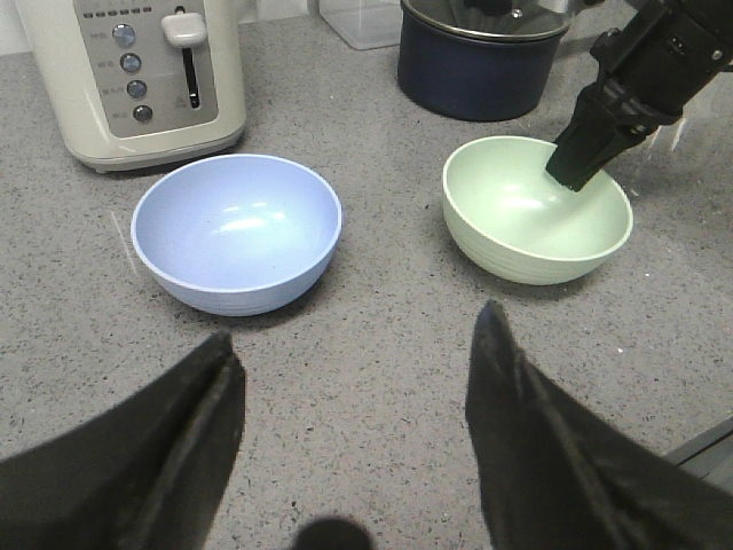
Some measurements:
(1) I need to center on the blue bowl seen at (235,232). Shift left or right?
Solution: Left
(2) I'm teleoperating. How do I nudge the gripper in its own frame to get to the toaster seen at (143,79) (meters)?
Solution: 0.158 m to the left, 0.044 m up and 0.337 m forward
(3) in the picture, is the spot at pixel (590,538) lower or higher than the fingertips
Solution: Lower
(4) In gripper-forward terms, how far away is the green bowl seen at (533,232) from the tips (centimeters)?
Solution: 32.9 cm
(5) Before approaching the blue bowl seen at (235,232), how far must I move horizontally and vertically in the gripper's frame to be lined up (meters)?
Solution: 0.093 m to the left and 0.061 m down
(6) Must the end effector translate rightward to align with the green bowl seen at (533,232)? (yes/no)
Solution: Yes
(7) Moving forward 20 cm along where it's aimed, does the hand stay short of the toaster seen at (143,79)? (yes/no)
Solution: Yes
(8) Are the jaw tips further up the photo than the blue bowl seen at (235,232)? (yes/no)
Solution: No
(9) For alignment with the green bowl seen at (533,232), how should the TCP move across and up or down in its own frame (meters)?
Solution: 0.137 m to the right and 0.071 m down
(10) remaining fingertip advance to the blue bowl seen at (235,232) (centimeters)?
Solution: 30.1 cm
